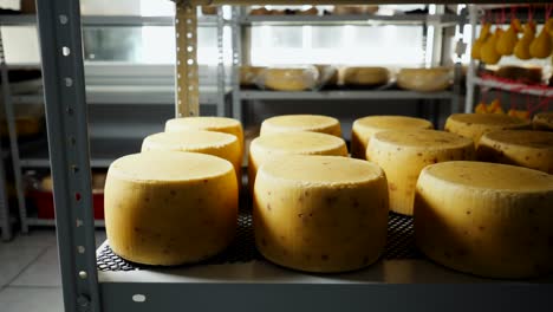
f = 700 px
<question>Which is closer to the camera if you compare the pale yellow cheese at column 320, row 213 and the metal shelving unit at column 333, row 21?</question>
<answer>The pale yellow cheese.</answer>
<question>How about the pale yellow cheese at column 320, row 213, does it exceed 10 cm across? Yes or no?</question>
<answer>Yes.</answer>
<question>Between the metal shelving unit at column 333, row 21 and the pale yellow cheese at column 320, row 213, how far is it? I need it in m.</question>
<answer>1.731 m.</answer>
